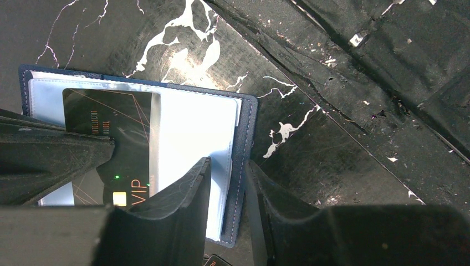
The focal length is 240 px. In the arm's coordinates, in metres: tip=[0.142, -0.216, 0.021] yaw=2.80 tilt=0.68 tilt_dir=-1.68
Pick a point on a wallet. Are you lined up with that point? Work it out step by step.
Wallet: at (216, 101)
Going straight down, the gripper lands at: (227, 161)
Gap right in the image ≈ -0.007 m
Gap up in the image ≈ 0.038 m
Image right, in the arm's axes = (cos(yaw), sin(yaw)) = (cos(2.80), sin(2.80)) = (-0.942, 0.335)
Image up, in the arm's axes = (-sin(yaw), cos(yaw)) = (-0.335, -0.942)
Move = gap right × image right + gap up × image up = -0.007 × (-0.942, 0.335) + 0.038 × (-0.335, -0.942) = (-0.006, -0.038) m
New position = tip + move = (0.142, -0.216) + (-0.006, -0.038) = (0.136, -0.254) m
Distance to move = √((-0.006)² + (-0.038)²) = 0.038 m
Lined up (within 0.02 m)? 0.038 ≥ 0.02, so no
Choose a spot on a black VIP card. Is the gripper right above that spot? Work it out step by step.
Black VIP card: at (116, 113)
Going straight down, the gripper lands at: (227, 161)
Gap right in the image ≈ -0.072 m
Gap up in the image ≈ 0.030 m
Image right, in the arm's axes = (cos(yaw), sin(yaw)) = (cos(2.80), sin(2.80)) = (-0.942, 0.335)
Image up, in the arm's axes = (-sin(yaw), cos(yaw)) = (-0.335, -0.942)
Move = gap right × image right + gap up × image up = -0.072 × (-0.942, 0.335) + 0.030 × (-0.335, -0.942) = (0.058, -0.052) m
New position = tip + move = (0.142, -0.216) + (0.058, -0.052) = (0.200, -0.268) m
Distance to move = √(0.058² + (-0.052)²) = 0.078 m
Lined up (within 0.02 m)? 0.078 ≥ 0.02, so no
